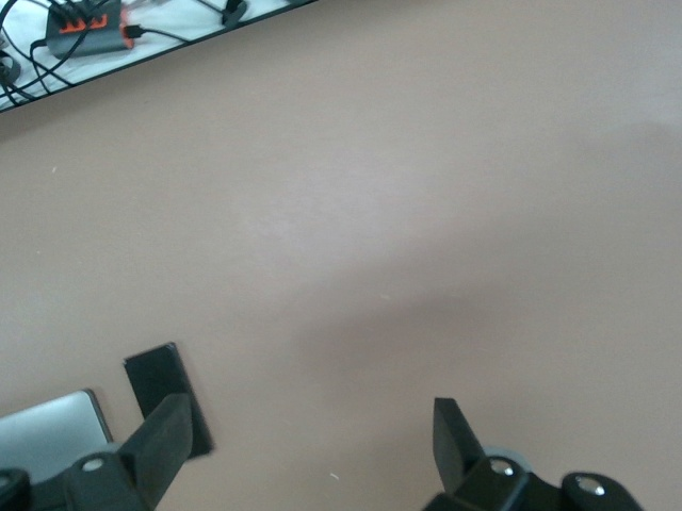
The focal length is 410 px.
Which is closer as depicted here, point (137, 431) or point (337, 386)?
point (137, 431)

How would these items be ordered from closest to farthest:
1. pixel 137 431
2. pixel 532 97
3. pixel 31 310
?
pixel 137 431, pixel 532 97, pixel 31 310

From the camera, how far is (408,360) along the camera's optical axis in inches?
20.89

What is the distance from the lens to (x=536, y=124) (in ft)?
1.680

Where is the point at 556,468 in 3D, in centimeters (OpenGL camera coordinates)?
(27.5, -27.4, -52.8)

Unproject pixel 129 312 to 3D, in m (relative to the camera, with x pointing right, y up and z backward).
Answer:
(-0.283, -0.073, -0.542)

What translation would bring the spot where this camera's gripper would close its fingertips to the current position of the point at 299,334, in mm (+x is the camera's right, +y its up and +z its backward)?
(-46, -41, -371)

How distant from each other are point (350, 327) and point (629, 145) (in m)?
0.418

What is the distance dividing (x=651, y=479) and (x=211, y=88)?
0.753 m

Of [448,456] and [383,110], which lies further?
[383,110]

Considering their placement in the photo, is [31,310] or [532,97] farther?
[31,310]

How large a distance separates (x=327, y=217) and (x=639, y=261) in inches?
15.65

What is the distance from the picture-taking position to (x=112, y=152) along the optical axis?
534 millimetres

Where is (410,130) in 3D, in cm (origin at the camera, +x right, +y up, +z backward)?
(8.4, 16.0, -51.8)

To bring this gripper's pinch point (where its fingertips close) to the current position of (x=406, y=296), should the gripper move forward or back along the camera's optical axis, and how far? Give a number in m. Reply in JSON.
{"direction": "forward", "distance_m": 0.364}

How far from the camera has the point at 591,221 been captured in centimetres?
51.5

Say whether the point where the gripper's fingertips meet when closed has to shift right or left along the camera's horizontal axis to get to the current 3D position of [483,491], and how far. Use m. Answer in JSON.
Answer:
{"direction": "right", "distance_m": 0.044}

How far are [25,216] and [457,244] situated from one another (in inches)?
22.39

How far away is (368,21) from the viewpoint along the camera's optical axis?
51.4cm

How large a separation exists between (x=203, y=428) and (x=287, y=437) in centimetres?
11.2

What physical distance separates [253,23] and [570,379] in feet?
1.996

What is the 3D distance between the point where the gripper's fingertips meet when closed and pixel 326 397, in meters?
0.393

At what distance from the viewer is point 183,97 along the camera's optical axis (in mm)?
528

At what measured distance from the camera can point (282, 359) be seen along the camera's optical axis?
53.8 cm

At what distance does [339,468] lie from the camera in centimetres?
54.0

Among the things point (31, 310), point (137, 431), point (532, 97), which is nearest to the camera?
point (137, 431)

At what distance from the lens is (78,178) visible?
53.7 centimetres
